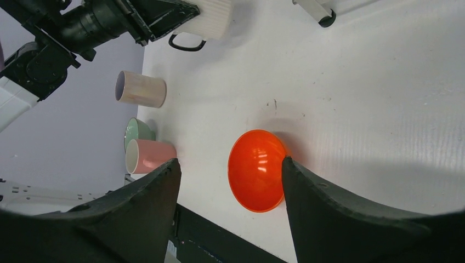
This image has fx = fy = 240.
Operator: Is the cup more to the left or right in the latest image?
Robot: left
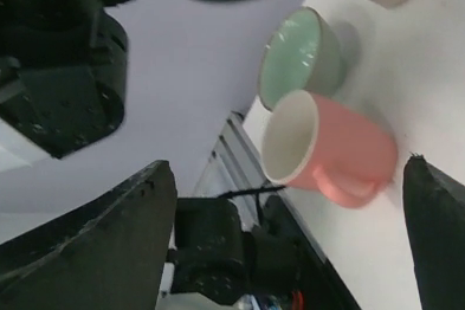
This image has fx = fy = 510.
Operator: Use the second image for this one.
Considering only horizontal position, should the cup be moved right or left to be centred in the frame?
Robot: left
